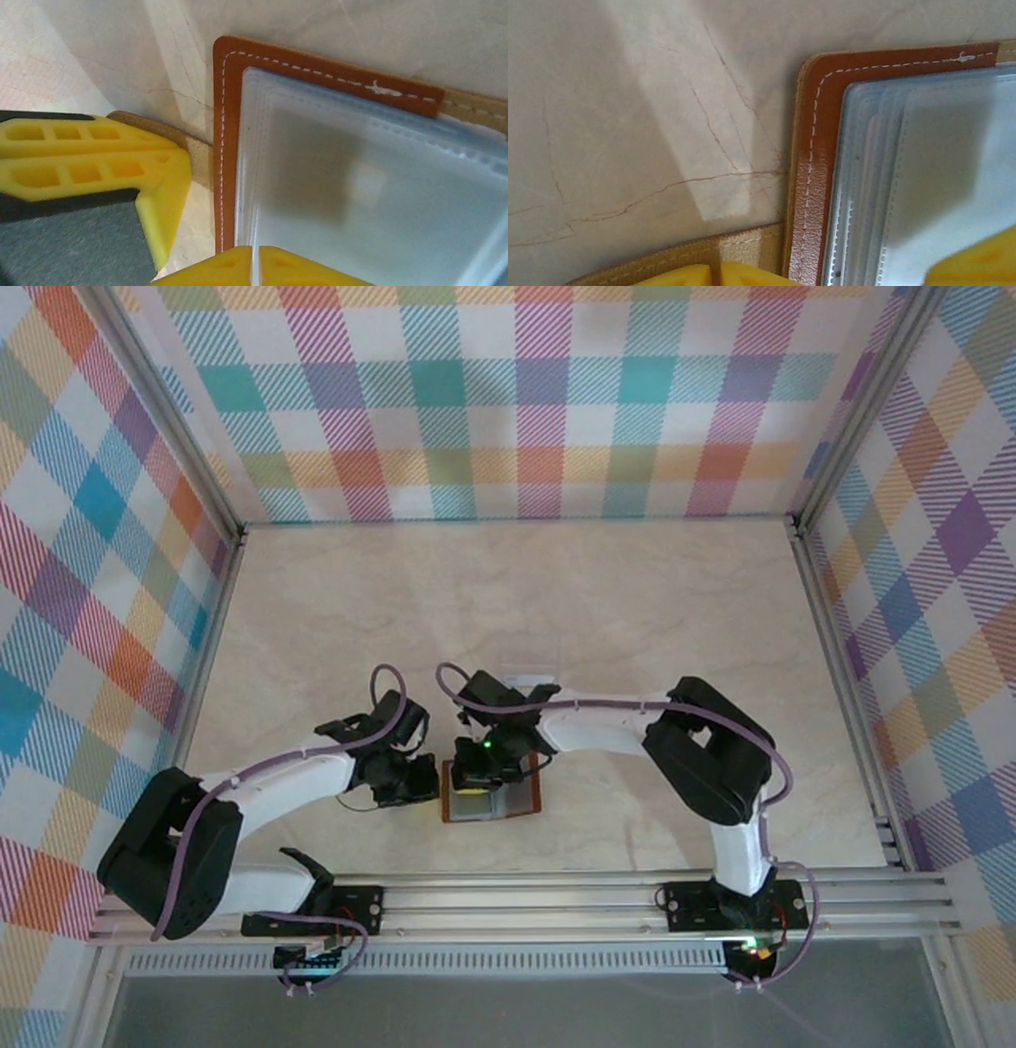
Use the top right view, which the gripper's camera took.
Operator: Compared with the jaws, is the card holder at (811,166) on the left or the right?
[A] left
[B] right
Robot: [B]
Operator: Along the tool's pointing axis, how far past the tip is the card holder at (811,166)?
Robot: 6 millimeters
